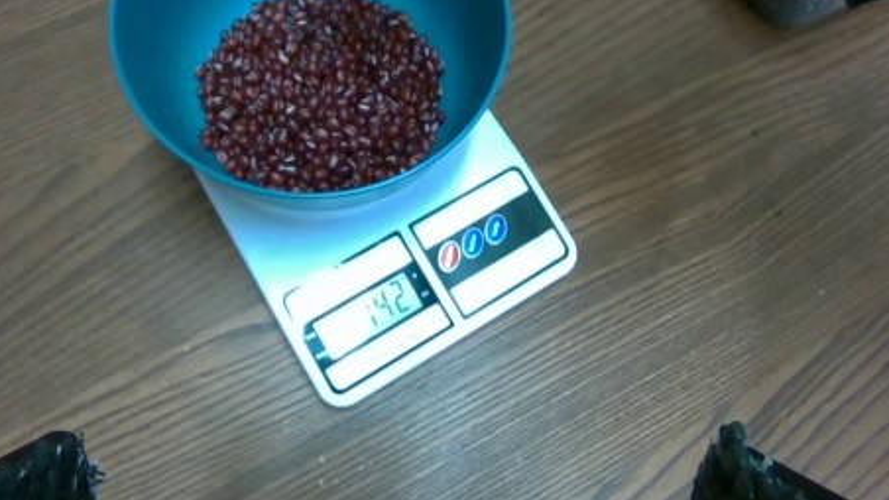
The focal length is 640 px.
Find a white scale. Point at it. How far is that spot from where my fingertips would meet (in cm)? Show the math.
Where the fingertips would meet: pixel (397, 470), depth: about 9.5 cm
White scale: pixel (386, 274), depth: about 32.2 cm
Ahead = object depth - fingertip depth = 32.2 - 9.5 = 22.7 cm
Right of the fingertips: about -0.8 cm
Down from the fingertips: about -1.9 cm
Straight-line distance = sqrt(ahead^2 + right^2 + down^2) = sqrt(22.7^2 + (-0.8)^2 + (-1.9)^2) = 22.8 cm
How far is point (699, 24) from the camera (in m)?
0.400
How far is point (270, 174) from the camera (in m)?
0.295
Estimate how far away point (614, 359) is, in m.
0.335
